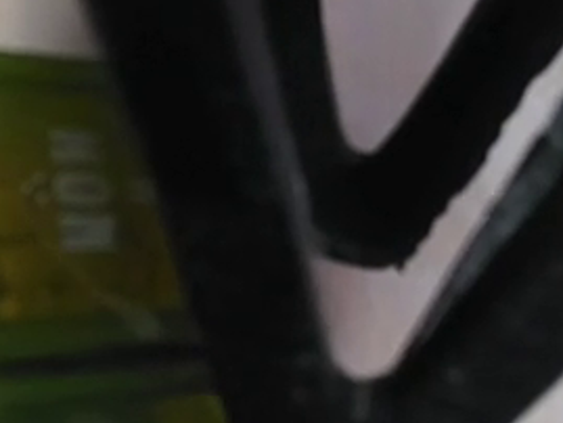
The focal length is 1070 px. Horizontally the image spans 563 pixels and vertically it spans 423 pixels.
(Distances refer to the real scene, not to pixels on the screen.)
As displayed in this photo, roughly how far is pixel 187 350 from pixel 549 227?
0.126 feet

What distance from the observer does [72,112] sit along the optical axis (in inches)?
3.82

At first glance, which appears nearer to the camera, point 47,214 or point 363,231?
point 47,214

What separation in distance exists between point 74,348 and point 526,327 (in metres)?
0.038

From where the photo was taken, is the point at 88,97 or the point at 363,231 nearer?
the point at 88,97

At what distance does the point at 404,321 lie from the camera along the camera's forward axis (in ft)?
0.524

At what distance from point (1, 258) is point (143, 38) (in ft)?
0.097

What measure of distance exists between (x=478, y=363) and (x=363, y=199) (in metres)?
0.058

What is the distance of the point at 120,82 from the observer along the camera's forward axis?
2.78 inches

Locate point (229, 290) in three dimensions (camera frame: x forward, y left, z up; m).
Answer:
(0.082, 0.004, -0.006)

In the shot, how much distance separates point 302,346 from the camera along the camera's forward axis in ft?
0.280

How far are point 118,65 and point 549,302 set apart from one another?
0.119ft

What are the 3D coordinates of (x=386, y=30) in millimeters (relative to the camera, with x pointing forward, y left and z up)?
(175, -17, 30)

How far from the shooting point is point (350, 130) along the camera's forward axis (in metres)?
0.162

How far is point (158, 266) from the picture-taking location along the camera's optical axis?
0.099 meters

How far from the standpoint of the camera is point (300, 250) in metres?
0.080

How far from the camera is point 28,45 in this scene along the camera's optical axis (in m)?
0.126

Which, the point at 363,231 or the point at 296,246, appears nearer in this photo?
the point at 296,246

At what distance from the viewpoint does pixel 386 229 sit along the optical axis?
0.141 m

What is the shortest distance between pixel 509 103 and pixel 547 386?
5.7 cm

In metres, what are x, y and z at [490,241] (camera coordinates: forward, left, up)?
(0.084, -0.017, -0.002)
